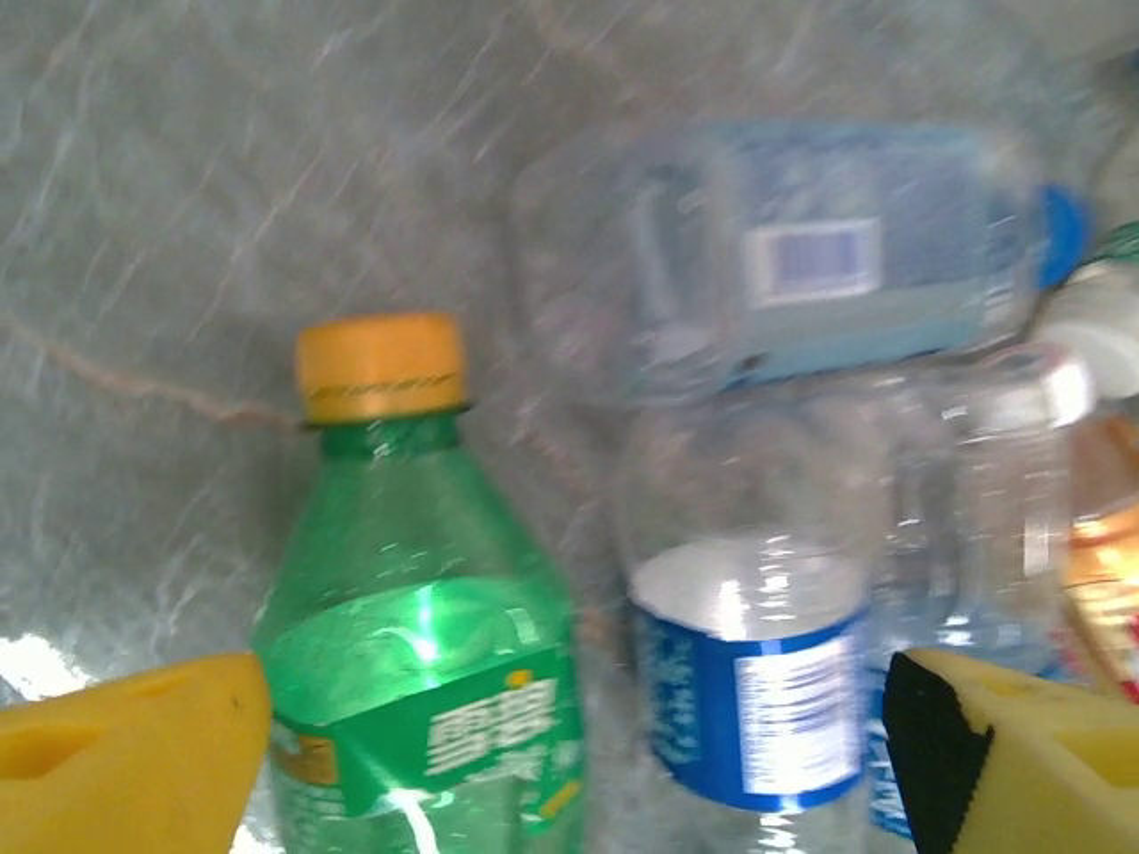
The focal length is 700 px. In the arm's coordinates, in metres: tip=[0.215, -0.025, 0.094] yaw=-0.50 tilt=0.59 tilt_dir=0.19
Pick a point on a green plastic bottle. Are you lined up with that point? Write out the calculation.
Green plastic bottle: at (413, 636)
Going straight down, the gripper lands at: (494, 620)
Gap right in the picture ≈ -0.013 m
Gap up in the picture ≈ 0.000 m
Picture right, in the arm's axes = (cos(yaw), sin(yaw)) = (cos(-0.50), sin(-0.50)) = (0.878, -0.479)
Picture up, in the arm's axes = (-sin(yaw), cos(yaw)) = (0.479, 0.878)
Move = gap right × picture right + gap up × picture up = -0.013 × (0.878, -0.479) + 0.000 × (0.479, 0.878) = (-0.011, 0.006) m
Goal = tip + move = (0.215, -0.025) + (-0.011, 0.006) = (0.204, -0.019) m
Distance to move = √((-0.011)² + 0.006²) = 0.013 m
Lined up (within 0.02 m)? 0.013 < 0.02, so yes
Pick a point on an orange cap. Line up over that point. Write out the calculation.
Orange cap: at (374, 365)
Going straight down, the gripper lands at: (494, 620)
Gap right in the picture ≈ -0.016 m
Gap up in the picture ≈ 0.044 m
Picture right, in the arm's axes = (cos(yaw), sin(yaw)) = (cos(-0.50), sin(-0.50)) = (0.878, -0.479)
Picture up, in the arm's axes = (-sin(yaw), cos(yaw)) = (0.479, 0.878)
Move = gap right × picture right + gap up × picture up = -0.016 × (0.878, -0.479) + 0.044 × (0.479, 0.878) = (0.007, 0.046) m
Goal = tip + move = (0.215, -0.025) + (0.007, 0.046) = (0.222, 0.021) m
Distance to move = √(0.007² + 0.046²) = 0.047 m
Lined up already (within 0.02 m)? 0.047 ≥ 0.02, so no
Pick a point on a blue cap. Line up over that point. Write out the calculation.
Blue cap: at (1065, 212)
Going straight down, the gripper lands at: (494, 620)
Gap right in the picture ≈ 0.178 m
Gap up in the picture ≈ 0.083 m
Picture right, in the arm's axes = (cos(yaw), sin(yaw)) = (cos(-0.50), sin(-0.50)) = (0.878, -0.479)
Picture up, in the arm's axes = (-sin(yaw), cos(yaw)) = (0.479, 0.878)
Move = gap right × picture right + gap up × picture up = 0.178 × (0.878, -0.479) + 0.083 × (0.479, 0.878) = (0.196, -0.012) m
Goal = tip + move = (0.215, -0.025) + (0.196, -0.012) = (0.411, -0.037) m
Distance to move = √(0.196² + (-0.012)²) = 0.196 m
Lined up already (within 0.02 m)? 0.196 ≥ 0.02, so no
